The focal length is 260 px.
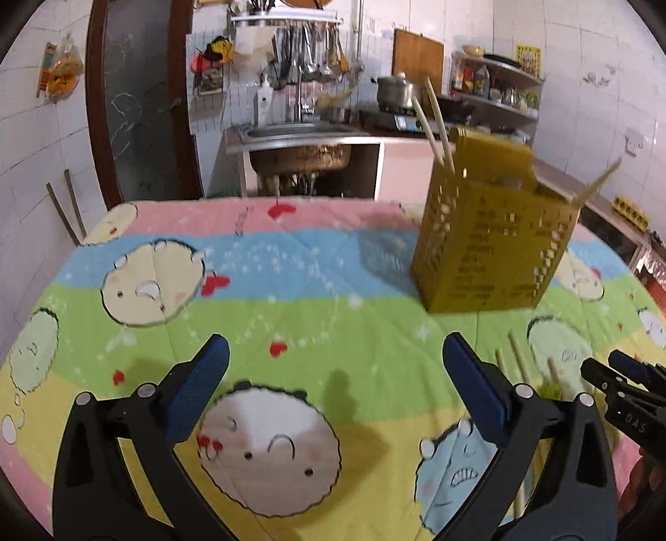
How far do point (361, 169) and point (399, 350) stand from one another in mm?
1097

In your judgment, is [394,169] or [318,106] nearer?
[394,169]

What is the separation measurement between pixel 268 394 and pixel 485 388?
144 millimetres

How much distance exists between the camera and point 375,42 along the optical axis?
1.104 metres

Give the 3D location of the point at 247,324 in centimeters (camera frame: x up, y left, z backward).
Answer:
(-4.6, 7.3, -21.2)

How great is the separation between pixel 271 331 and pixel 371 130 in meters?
1.141

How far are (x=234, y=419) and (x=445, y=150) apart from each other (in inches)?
10.54

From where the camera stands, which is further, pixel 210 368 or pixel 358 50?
pixel 358 50

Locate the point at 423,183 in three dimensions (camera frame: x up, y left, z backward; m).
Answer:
(0.456, -0.475, -1.264)

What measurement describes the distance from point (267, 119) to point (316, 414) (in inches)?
54.84

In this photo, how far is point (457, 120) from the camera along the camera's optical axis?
120.9 cm

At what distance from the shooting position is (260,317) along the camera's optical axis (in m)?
0.219

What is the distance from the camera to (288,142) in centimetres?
82.8

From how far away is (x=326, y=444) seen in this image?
141mm

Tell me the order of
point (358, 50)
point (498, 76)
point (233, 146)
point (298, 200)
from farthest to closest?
point (498, 76), point (358, 50), point (233, 146), point (298, 200)

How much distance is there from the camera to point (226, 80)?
100.1cm

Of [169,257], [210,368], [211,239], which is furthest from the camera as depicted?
[211,239]

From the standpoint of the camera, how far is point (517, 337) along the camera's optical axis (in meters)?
0.201

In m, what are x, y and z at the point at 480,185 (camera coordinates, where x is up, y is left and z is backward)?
(0.060, -0.105, -0.158)

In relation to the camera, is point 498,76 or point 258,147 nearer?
point 258,147

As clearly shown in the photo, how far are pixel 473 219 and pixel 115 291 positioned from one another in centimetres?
35.5

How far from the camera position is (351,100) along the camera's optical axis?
1.285 meters

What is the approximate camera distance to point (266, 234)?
315 millimetres
